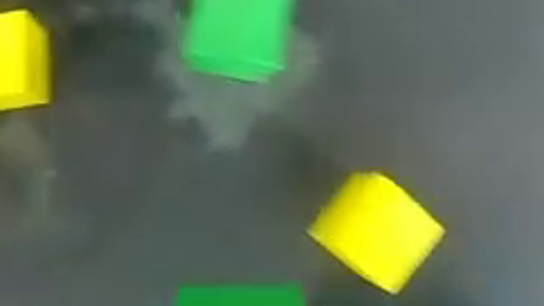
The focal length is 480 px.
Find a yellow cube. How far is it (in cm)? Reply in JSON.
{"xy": [374, 228], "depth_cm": 15.1}
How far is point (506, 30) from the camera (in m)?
0.191
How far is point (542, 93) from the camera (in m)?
0.191
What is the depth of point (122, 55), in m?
0.173
